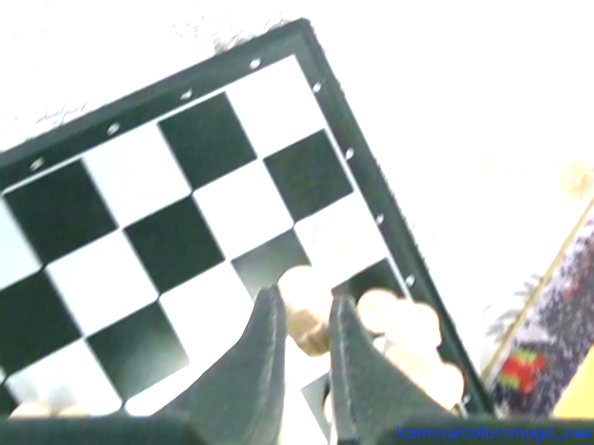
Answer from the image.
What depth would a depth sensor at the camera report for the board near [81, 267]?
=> ~23.5 centimetres.
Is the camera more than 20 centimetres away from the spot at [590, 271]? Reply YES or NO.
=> YES.
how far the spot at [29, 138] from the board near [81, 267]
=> ~5.9 centimetres.
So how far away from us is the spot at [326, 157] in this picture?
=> ~25.6 centimetres.
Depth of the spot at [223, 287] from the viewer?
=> ~24.8 centimetres.
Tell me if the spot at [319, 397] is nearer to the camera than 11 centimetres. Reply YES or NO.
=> NO.
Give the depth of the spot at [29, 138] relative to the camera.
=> ~24.6 centimetres.
